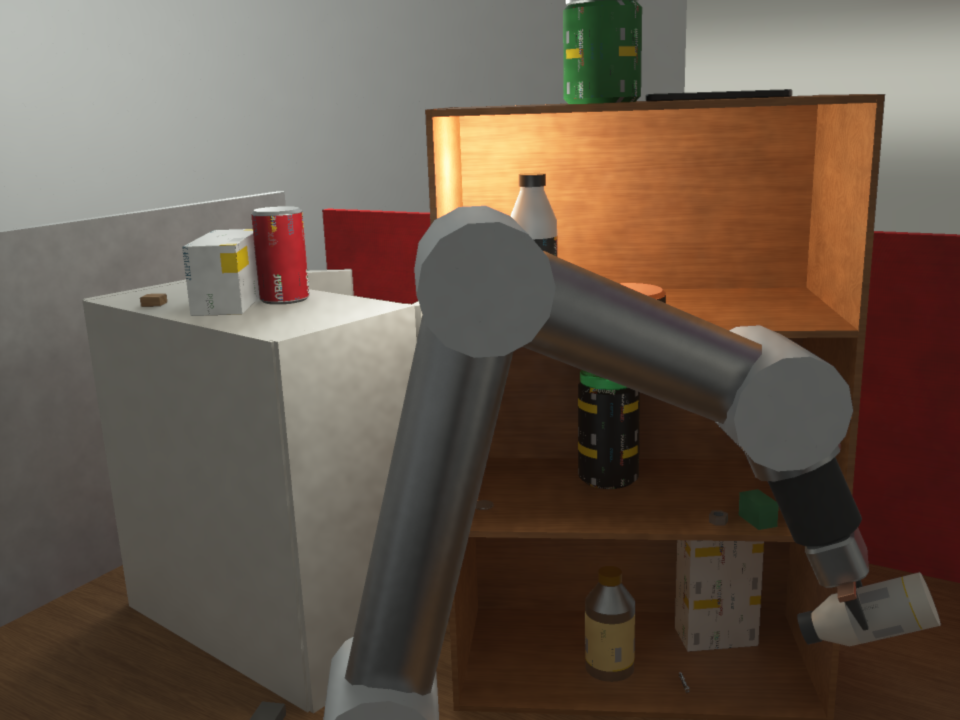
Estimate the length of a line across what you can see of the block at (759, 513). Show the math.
Actual span ≈ 4.7 cm
Opposite edges: (759, 490), (759, 529)
Apparent span = 529 − 490 = 39 px
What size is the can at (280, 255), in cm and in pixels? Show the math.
Actual span ≈ 12.4 cm
Opposite edges: (276, 207), (284, 303)
Apparent span = √((284 − 276)² + (303 − 207)²) = 96 px
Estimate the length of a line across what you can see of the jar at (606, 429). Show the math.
Actual span ≈ 7.7 cm
Opposite edges: (578, 429), (639, 429)
Apparent span = 639 − 578 = 61 px
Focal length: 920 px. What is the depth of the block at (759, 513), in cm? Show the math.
Distance = focal length × actual span ÷ apparent span = 920 × 4.7 ÷ 39 = 110.9 cm
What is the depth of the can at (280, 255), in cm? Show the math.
Distance = focal length × actual span ÷ apparent span = 920 × 12.4 ÷ 96 = 118.8 cm
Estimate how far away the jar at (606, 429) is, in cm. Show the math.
Distance = focal length × actual span ÷ apparent span = 920 × 7.7 ÷ 61 = 116.1 cm
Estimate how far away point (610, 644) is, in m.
1.169
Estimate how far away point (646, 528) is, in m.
1.071
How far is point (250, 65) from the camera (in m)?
3.779
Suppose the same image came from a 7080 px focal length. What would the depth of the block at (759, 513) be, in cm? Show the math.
Distance = focal length × actual span ÷ apparent span = 7080 × 4.7 ÷ 39 = 853.2 cm
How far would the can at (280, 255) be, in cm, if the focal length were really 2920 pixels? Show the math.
Distance = focal length × actual span ÷ apparent span = 2920 × 12.4 ÷ 96 = 377.2 cm
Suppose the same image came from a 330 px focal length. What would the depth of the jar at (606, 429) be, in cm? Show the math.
Distance = focal length × actual span ÷ apparent span = 330 × 7.7 ÷ 61 = 41.7 cm
